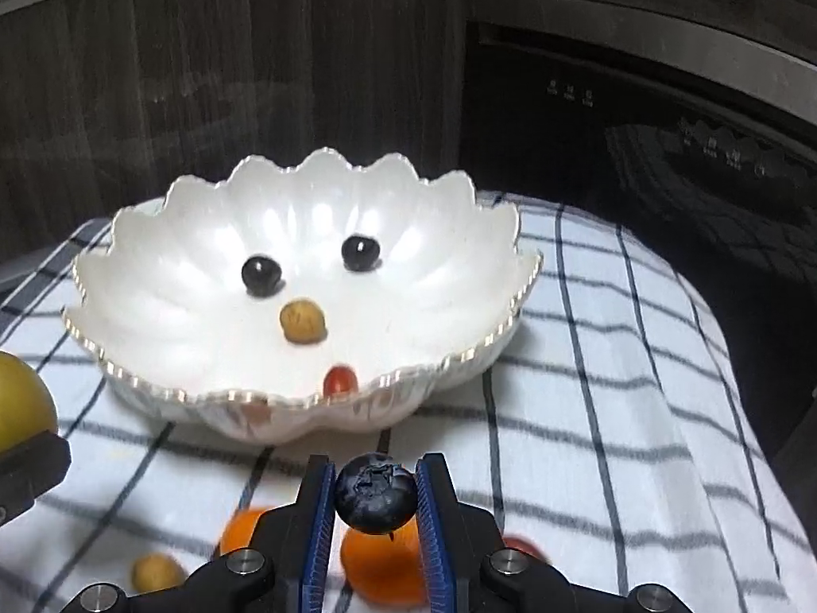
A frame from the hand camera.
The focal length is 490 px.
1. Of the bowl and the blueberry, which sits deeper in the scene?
the bowl
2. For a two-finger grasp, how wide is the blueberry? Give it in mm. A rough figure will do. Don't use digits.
twenty millimetres
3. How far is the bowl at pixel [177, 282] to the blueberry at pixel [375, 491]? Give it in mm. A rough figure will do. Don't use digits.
two hundred eighty-three millimetres
